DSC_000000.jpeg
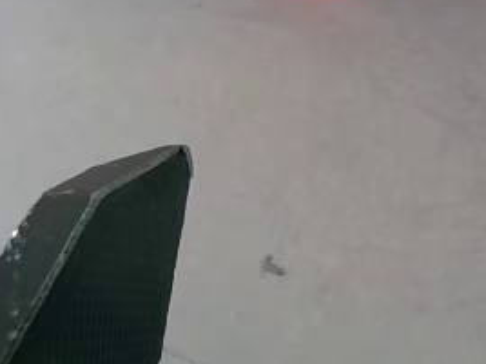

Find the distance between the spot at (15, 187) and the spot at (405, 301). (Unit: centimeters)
14.1
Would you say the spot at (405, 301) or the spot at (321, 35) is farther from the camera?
spot at (321, 35)
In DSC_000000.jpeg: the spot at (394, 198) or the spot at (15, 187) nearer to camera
spot at (394, 198)
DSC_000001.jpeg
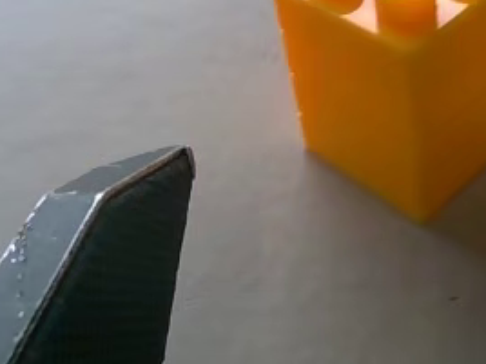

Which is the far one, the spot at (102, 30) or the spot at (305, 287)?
spot at (102, 30)
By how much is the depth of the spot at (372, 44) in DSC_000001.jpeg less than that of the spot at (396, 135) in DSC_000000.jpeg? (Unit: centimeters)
12.2
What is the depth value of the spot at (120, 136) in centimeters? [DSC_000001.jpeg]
16.9
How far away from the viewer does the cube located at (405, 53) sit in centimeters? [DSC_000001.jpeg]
10.7
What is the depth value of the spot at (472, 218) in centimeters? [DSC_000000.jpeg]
20.8
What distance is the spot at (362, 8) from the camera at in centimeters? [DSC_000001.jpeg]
11.4
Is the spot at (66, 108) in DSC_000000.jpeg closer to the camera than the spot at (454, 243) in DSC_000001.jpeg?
no
